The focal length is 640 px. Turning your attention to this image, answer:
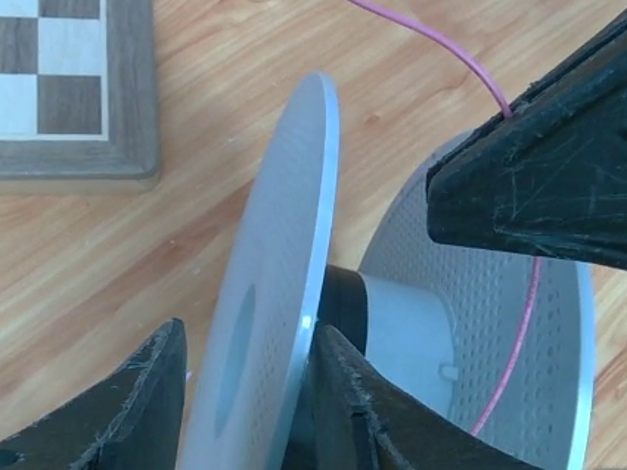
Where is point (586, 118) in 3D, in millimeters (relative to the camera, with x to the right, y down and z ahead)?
(42, -18, 105)

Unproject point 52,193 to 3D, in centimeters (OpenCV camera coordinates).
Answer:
(-13.1, -2.1, 30.9)

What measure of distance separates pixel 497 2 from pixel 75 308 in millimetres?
313

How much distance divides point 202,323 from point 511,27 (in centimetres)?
26.5

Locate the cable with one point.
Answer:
(385, 15)

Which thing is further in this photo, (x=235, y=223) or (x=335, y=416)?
(x=235, y=223)

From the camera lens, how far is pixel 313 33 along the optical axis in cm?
37.4

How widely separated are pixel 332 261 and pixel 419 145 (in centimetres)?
8.8

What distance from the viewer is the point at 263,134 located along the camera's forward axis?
35.1cm

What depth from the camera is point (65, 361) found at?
295mm

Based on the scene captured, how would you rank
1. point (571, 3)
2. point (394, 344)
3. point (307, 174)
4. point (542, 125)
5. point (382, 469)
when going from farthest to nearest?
point (571, 3)
point (394, 344)
point (307, 174)
point (542, 125)
point (382, 469)

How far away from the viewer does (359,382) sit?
0.11 m

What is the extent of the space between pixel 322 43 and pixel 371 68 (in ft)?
0.10

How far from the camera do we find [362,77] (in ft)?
1.23

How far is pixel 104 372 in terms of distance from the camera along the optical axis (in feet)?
0.98

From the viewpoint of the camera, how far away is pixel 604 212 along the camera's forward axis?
0.363 feet

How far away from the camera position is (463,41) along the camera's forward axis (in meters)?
0.40

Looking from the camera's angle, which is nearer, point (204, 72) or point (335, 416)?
point (335, 416)
